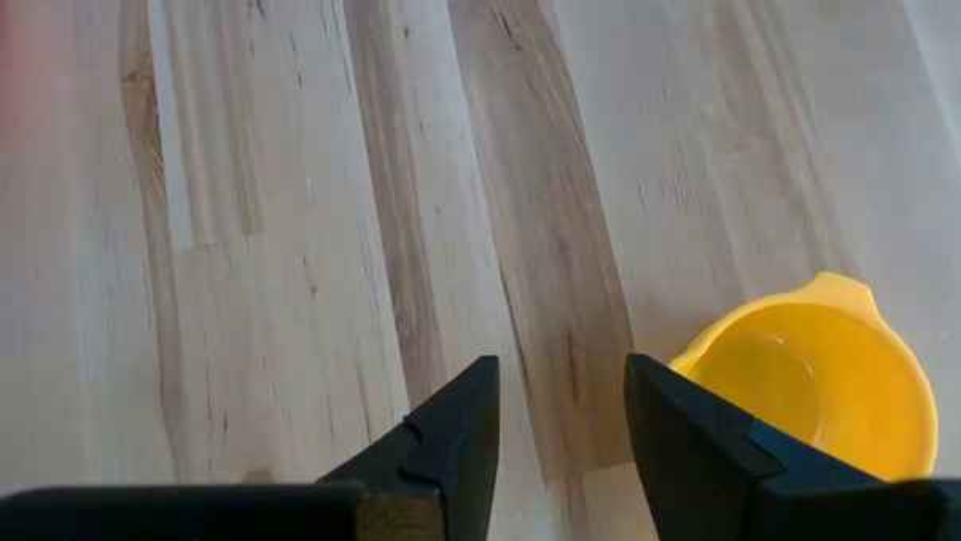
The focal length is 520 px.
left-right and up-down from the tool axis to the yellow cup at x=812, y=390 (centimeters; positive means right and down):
9.5, 4.4
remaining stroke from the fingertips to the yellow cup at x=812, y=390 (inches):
2.6
